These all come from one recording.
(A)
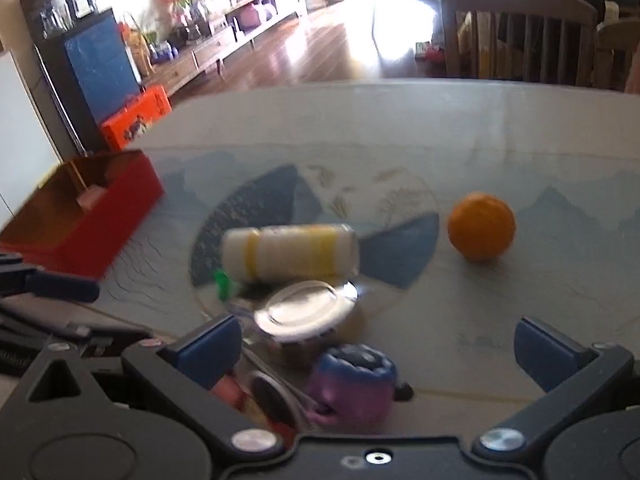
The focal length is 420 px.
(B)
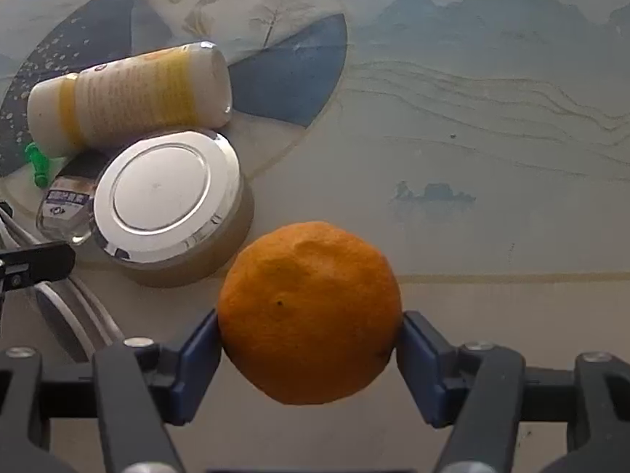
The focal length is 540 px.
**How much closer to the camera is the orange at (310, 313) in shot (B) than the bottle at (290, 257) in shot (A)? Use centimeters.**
19.5cm

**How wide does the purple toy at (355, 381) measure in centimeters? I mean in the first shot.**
about 5.0cm

